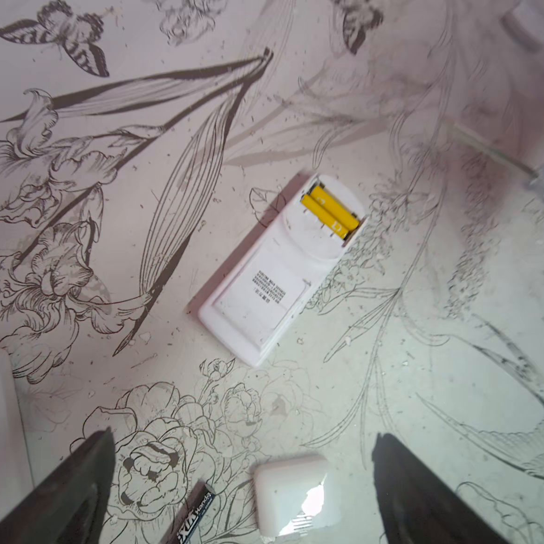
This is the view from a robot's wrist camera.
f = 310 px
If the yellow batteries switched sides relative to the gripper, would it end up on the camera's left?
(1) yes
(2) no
1
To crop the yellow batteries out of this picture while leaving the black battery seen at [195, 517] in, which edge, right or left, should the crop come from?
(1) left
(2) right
2
